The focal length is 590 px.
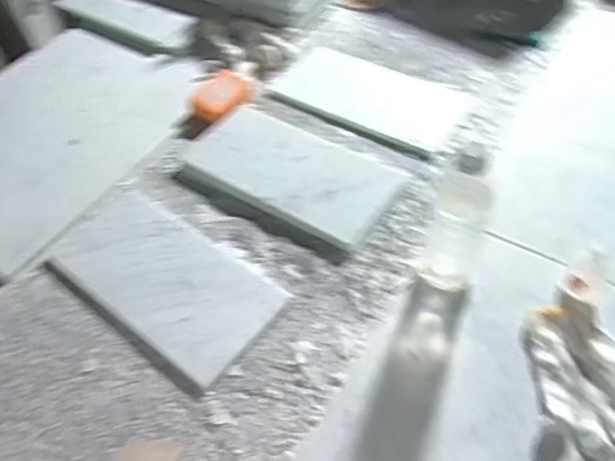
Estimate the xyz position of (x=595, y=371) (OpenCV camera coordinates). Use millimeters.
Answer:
(293, 144, 611)

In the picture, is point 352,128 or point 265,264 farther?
point 352,128

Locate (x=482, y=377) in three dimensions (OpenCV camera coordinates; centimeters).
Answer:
(18.3, 15.4, 62.3)

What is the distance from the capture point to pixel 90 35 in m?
1.15

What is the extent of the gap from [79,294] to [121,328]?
3.27 inches

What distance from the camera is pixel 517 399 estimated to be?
1.973 ft

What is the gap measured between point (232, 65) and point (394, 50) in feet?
0.98

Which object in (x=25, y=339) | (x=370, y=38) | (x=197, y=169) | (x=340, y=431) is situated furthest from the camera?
(x=370, y=38)

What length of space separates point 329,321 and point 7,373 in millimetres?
381

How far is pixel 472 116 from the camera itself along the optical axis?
36.56 inches

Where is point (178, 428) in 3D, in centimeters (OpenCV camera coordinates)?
(-13.6, 21.0, 61.3)

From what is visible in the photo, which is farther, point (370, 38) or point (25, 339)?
point (370, 38)

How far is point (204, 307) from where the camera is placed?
709 millimetres

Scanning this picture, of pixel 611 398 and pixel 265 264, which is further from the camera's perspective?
pixel 265 264

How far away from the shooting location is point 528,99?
0.95m

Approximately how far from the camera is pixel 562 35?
106.3 cm

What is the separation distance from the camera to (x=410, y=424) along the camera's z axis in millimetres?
592

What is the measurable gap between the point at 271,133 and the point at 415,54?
35.4cm

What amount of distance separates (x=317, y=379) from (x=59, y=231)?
0.42m

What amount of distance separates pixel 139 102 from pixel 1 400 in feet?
1.75

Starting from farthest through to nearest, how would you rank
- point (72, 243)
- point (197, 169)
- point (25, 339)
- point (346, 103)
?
point (346, 103)
point (197, 169)
point (72, 243)
point (25, 339)

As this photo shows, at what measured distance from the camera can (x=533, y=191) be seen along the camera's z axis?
0.81 m

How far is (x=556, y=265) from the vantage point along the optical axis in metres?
0.70
